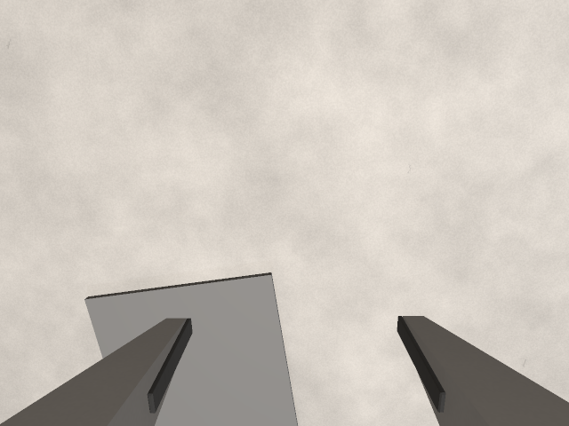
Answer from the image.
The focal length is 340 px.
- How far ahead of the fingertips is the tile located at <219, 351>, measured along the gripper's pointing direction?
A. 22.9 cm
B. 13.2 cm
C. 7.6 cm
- C
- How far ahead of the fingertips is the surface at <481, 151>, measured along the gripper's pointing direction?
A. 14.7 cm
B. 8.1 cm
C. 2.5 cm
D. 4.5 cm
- B
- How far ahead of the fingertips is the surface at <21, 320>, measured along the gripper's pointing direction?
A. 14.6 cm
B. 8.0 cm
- B
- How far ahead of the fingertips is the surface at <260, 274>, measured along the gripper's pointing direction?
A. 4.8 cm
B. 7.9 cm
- B
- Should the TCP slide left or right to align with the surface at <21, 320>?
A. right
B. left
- B
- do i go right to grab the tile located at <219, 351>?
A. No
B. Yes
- A
